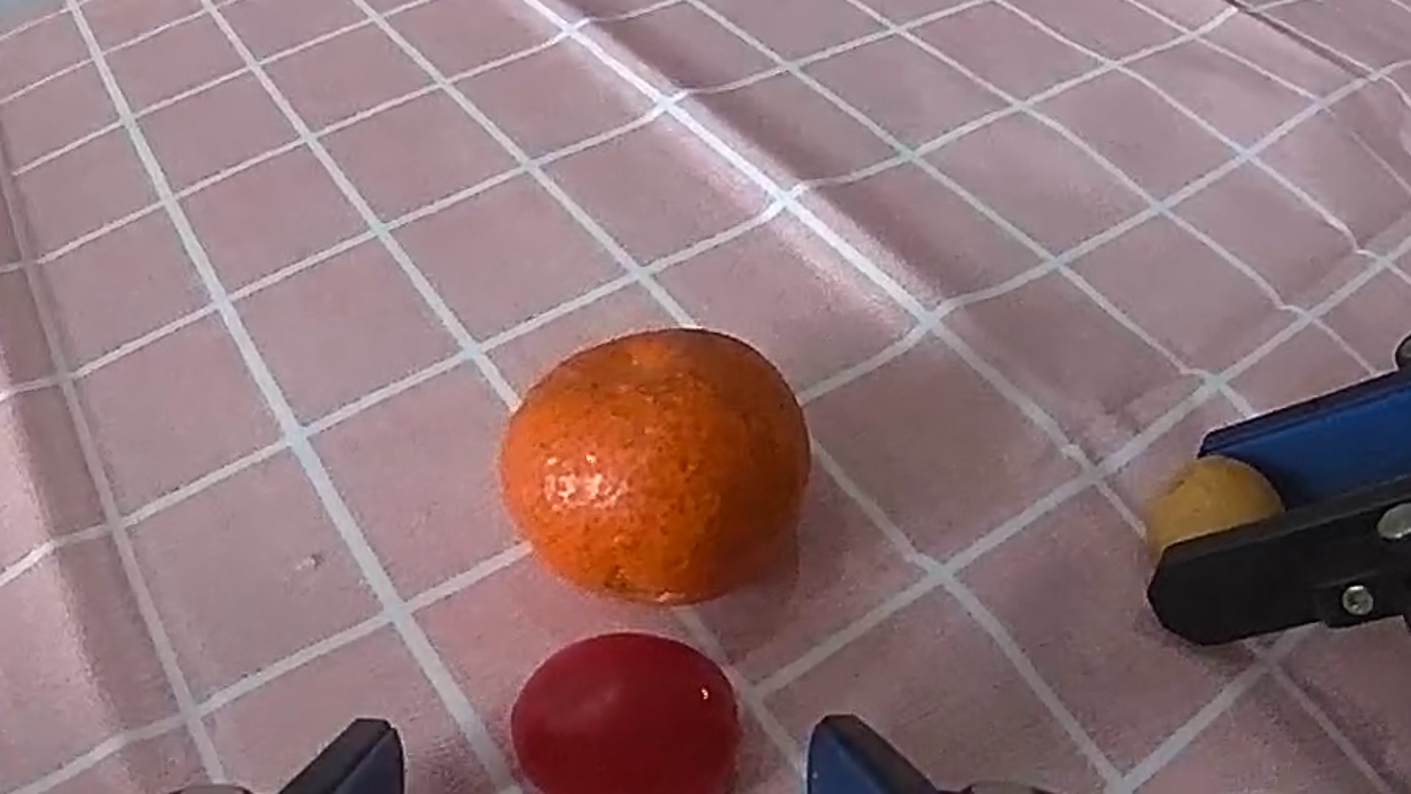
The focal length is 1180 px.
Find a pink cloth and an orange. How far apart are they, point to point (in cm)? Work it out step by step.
Pink cloth: at (43, 432), depth ≈ 22.4 cm
Orange: at (660, 454), depth ≈ 16.5 cm
Gap across the image ≈ 12.4 cm
Depth gap = 22.4 − 16.5 = 5.9 cm
Distance = √(gap across the image² + depth gap²) = √(12.4² + 5.9²) = 13.7 cm
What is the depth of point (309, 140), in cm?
28.4
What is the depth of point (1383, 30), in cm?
30.5
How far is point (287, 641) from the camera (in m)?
0.191
